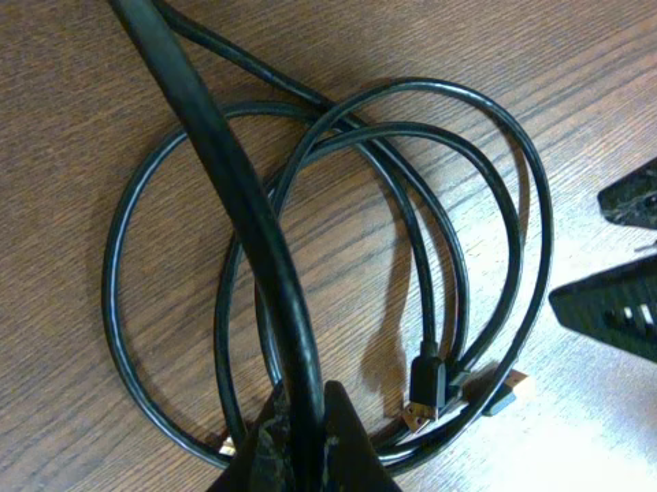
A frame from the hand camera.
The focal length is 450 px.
If I'm looking through this camera, how far away is the spot at (267, 428), in m?
0.071 m.

Which of these is closer to the viewer: the spot at (438, 254) or the spot at (33, 63)?
The spot at (33, 63).

which one is more distant the spot at (255, 387) or the spot at (326, 406)
The spot at (255, 387).

What's the length of the vector from the spot at (223, 252) to the spot at (195, 269), in m?
0.013 m.

Camera distance of the spot at (195, 269), in m?
0.171 m.

Please tell me the depth of the spot at (223, 252) as seen from the camera. Answer in m.
0.175 m.

Kindly provide the distance between the spot at (255, 387) and the spot at (438, 254). Answer in m.
0.105 m.

Give an estimate of the distance between the spot at (267, 428) and the spot at (326, 406). Answer in m.
0.012 m.

